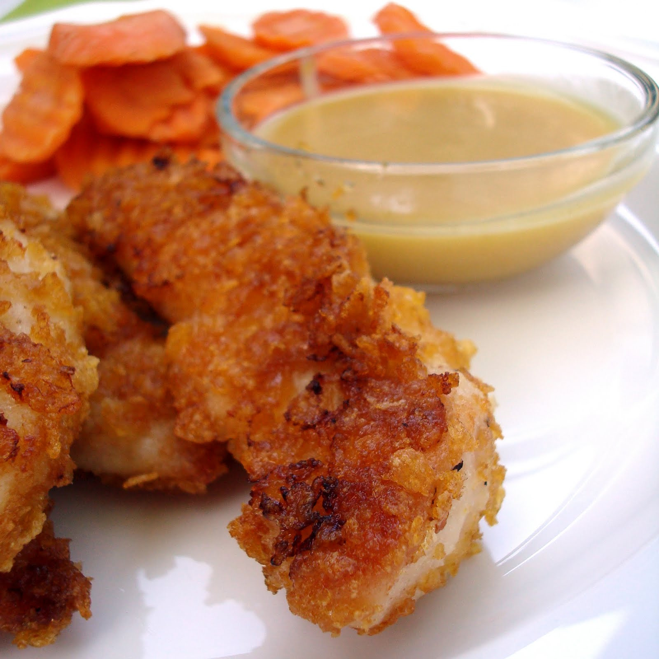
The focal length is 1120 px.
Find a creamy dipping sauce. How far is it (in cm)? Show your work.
Position in the image: (447, 195)
Edge pixels: (237, 159), (625, 188)
Apparent span = √((625 - 237)² + (188 - 159)²) = 389 px
Real span ≈ 7.7 cm
Depth = focal length · real span / apparent span = 1120 · 7.7 / 389 = 22.2 cm
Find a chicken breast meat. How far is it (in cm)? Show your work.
Position in the image: (308, 387)
Edge pixels: (153, 160), (443, 581)
Apparent span = √((443 - 153)² + (581 - 160)²) = 511 px
Real span ≈ 7.8 cm
Depth = focal length · real span / apparent span = 1120 · 7.8 / 511 = 17.1 cm
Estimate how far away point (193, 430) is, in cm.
17.3
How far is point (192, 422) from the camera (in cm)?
17.3
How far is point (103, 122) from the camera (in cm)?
26.6
